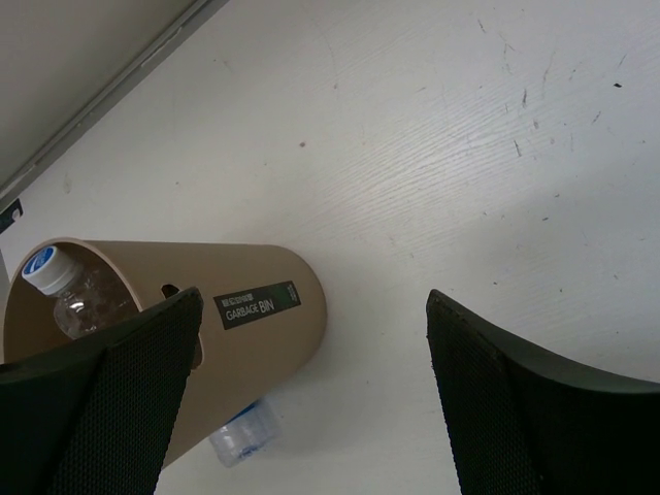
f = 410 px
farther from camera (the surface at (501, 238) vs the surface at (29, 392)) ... the surface at (501, 238)
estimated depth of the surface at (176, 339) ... 0.126 m
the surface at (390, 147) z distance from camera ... 0.421 m
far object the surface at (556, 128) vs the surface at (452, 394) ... the surface at (556, 128)
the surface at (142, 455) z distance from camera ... 0.104 m
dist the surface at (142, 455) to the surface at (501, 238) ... 0.350 m
